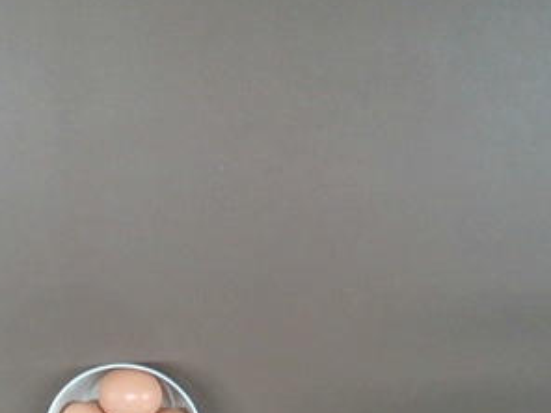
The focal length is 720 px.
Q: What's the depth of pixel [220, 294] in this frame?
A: Pixel [220, 294] sits 558 mm from the camera.
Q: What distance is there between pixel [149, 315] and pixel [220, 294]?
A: A straight line from pixel [149, 315] to pixel [220, 294] would be 58 mm long.
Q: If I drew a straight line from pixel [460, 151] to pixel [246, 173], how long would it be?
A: From pixel [460, 151] to pixel [246, 173] it is 162 mm.
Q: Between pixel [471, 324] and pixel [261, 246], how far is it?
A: Pixel [261, 246] and pixel [471, 324] are 175 mm apart.
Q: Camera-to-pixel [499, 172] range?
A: From the lens, pixel [499, 172] is about 574 mm away.
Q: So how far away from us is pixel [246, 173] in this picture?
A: From the lens, pixel [246, 173] is about 556 mm away.
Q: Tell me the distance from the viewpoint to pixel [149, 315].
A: From the viewpoint of this photo, pixel [149, 315] is 554 mm away.
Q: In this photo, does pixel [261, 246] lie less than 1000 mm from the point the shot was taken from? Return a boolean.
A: True
